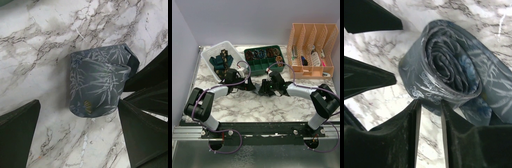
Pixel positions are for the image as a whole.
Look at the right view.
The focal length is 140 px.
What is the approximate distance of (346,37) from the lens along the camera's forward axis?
1.045 feet

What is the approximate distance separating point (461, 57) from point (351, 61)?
0.339 feet

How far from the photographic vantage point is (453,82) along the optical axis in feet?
0.436

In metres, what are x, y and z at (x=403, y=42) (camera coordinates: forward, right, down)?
(0.220, -0.038, -0.066)

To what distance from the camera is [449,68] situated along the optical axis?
0.133m

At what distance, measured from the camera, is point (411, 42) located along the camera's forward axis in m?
0.211

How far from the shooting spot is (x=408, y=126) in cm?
8.4

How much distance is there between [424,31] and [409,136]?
9.3cm

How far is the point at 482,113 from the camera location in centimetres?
15.1

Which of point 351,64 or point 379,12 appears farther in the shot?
point 379,12

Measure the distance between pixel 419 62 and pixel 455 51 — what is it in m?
0.049

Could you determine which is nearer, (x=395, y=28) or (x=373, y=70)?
(x=373, y=70)

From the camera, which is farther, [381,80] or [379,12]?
[379,12]

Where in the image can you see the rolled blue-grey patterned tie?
[445, 66]

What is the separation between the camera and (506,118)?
134mm

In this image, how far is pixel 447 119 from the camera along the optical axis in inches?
3.48

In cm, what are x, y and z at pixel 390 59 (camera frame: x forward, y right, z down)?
(24.5, -6.5, -4.3)

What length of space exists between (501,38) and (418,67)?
0.094 meters
